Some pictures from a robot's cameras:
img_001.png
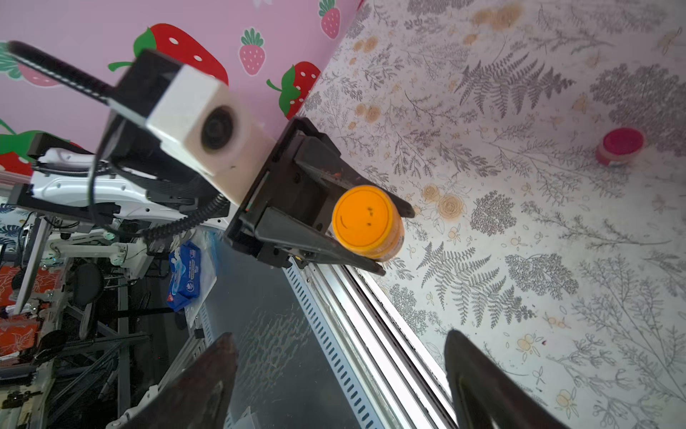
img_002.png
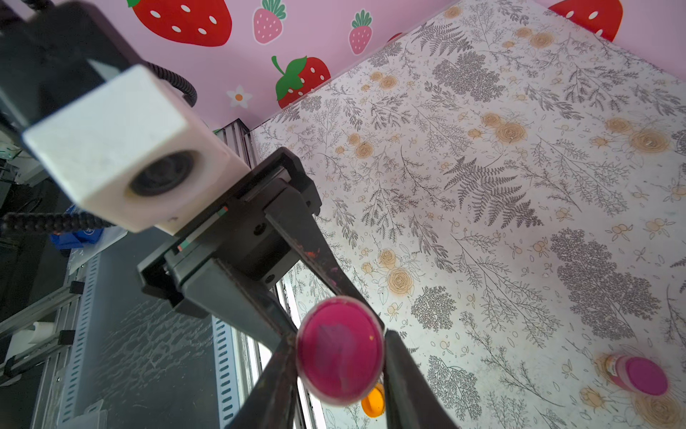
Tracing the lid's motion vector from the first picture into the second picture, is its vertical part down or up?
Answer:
down
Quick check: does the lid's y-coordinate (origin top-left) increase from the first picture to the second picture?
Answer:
yes
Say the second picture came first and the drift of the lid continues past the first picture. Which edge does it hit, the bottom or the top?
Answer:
the top
